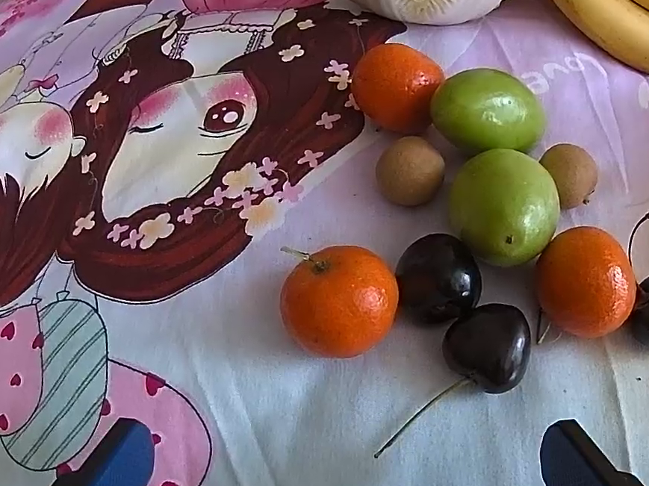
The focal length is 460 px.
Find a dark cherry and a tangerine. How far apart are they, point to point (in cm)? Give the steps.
Dark cherry: pixel (440, 279), depth ≈ 14.3 cm
Tangerine: pixel (340, 296), depth ≈ 13.3 cm
Gap in the image plane ≈ 3.2 cm
Depth gap = 14.3 − 13.3 = 1.0 cm
Distance = √(gap in the image plane² + depth gap²) = √(3.2² + 1.0²) = 3.4 cm
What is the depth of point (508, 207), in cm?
13.2
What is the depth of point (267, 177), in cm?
18.4
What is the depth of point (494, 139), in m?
0.156
